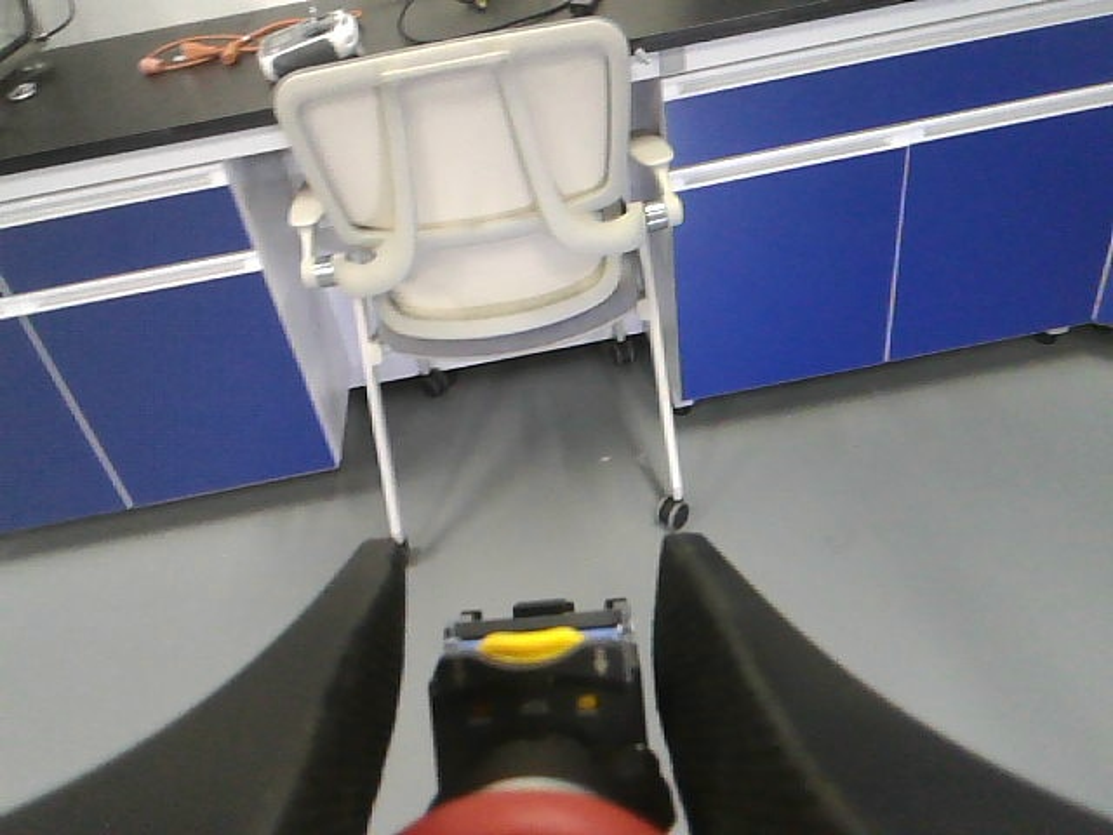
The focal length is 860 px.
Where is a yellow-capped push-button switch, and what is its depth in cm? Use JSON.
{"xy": [543, 644], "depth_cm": 11.2}
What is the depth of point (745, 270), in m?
1.49
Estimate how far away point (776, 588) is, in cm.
135.1
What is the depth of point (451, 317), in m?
1.27
